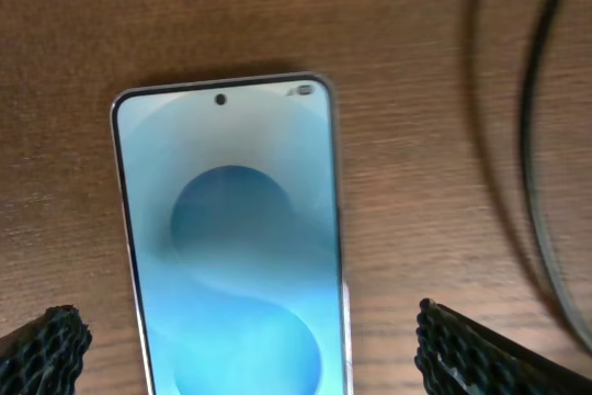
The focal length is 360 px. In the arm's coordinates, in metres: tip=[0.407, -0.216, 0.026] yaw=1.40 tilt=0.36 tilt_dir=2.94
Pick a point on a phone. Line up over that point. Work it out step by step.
Phone: pixel (226, 155)
Going straight down, the gripper lands at: (251, 290)
Offset right in the image ≈ -0.009 m
Offset up in the image ≈ 0.045 m
Image right, in the arm's axes = (cos(yaw), sin(yaw)) = (cos(1.40), sin(1.40)) = (0.170, 0.985)
Image up, in the arm's axes = (-sin(yaw), cos(yaw)) = (-0.985, 0.170)
Move = offset right × image right + offset up × image up = -0.009 × (0.170, 0.985) + 0.045 × (-0.985, 0.170) = (-0.046, -0.001) m
New position = tip + move = (0.407, -0.216) + (-0.046, -0.001) = (0.361, -0.217) m
Length of the move = √((-0.046)² + (-0.001)²) = 0.046 m
Already lined up (within 0.02 m)? 0.046 ≥ 0.02, so no
